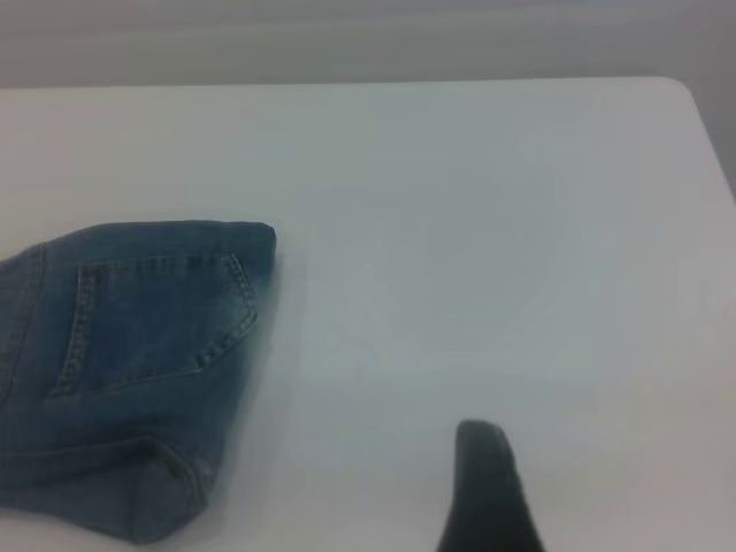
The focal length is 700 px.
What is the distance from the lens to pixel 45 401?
1.505ft

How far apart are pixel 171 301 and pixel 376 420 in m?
0.17

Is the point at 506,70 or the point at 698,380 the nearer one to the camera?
the point at 698,380

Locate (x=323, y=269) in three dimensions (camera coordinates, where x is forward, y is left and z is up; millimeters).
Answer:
(585, 32, 11)

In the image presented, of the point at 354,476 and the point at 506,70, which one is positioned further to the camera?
the point at 506,70

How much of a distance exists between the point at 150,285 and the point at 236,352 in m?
0.09

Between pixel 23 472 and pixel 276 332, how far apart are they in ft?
0.65

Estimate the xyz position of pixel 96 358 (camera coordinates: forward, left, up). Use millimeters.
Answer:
(487, 184, -52)

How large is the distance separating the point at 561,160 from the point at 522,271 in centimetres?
13.9

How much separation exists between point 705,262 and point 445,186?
0.22m

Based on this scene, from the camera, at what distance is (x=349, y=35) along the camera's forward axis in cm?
70.8

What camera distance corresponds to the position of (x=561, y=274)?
55.6 centimetres

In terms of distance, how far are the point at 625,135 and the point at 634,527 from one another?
0.37 m

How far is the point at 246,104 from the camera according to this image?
73.3cm

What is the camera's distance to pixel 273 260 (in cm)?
56.6

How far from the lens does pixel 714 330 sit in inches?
20.26

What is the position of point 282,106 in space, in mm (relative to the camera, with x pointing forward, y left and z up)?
(724, 82, 183)

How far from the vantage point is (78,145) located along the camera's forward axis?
71.3 cm

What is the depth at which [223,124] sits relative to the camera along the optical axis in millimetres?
715

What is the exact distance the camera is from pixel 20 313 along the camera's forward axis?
0.51 meters

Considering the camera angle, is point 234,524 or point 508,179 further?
point 508,179
